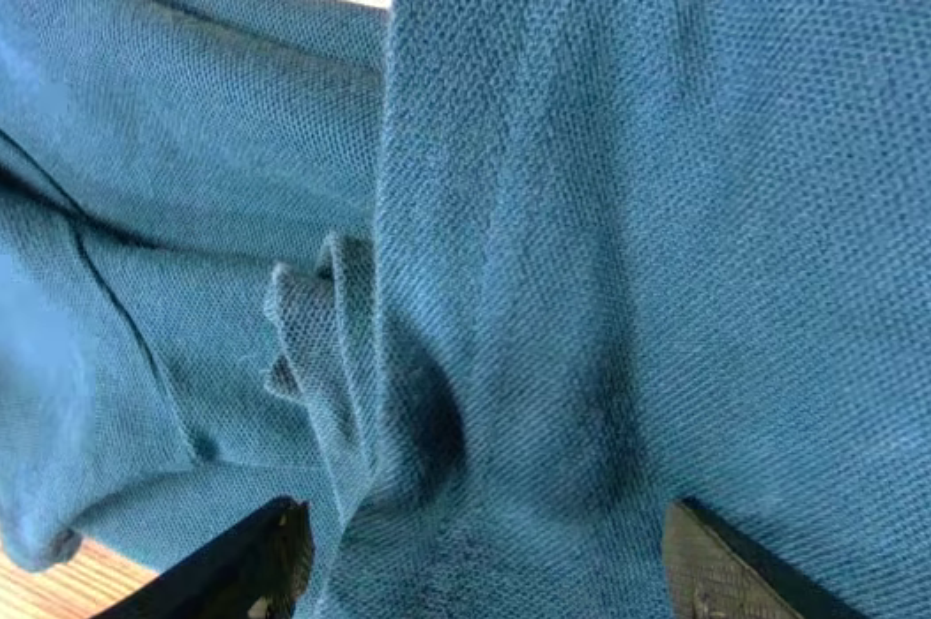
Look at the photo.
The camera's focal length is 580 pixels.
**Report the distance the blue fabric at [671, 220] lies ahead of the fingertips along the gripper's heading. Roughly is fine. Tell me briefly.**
1 cm ahead.

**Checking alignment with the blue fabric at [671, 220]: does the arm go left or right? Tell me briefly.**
Right, no doubt.

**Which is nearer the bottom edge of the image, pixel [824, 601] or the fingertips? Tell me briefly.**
Pixel [824, 601] is closer to the bottom edge than the fingertips.

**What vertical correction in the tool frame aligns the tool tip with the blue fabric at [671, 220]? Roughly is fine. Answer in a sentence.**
It's 5 cm up.

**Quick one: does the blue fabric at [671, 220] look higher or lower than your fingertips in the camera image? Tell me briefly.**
In the camera image, the blue fabric at [671, 220] appears higher than the fingertips.

